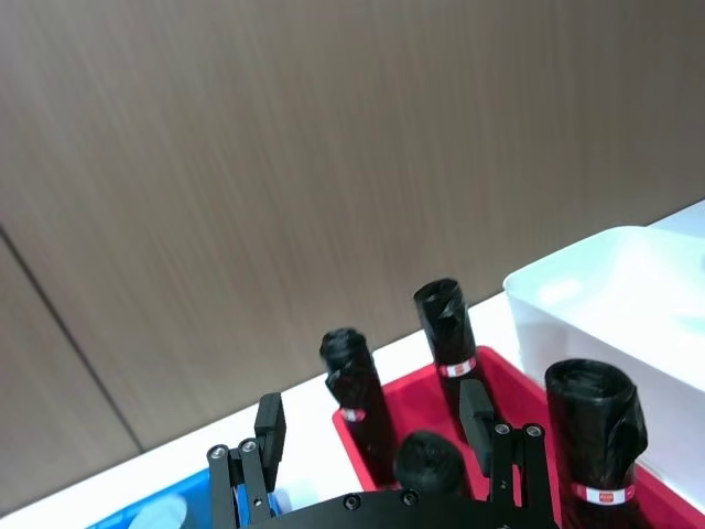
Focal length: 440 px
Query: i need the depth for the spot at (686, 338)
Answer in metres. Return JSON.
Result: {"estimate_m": 0.476}
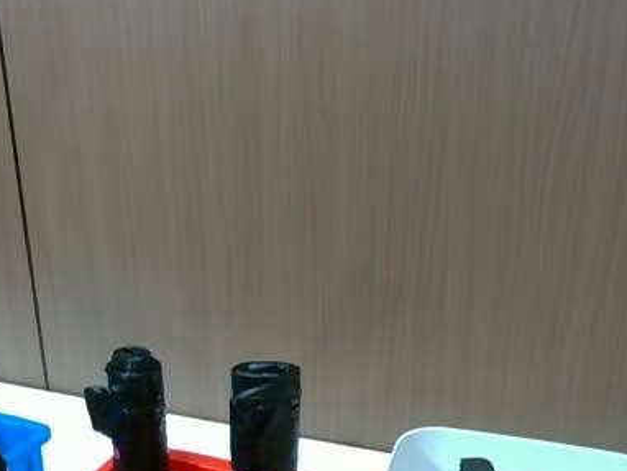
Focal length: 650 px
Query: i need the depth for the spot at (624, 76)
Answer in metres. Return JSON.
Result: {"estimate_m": 0.485}
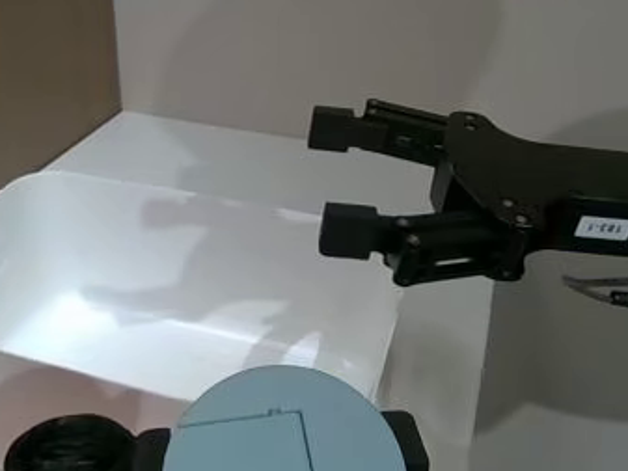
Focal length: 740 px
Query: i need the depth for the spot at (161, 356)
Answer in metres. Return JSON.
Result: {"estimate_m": 0.551}
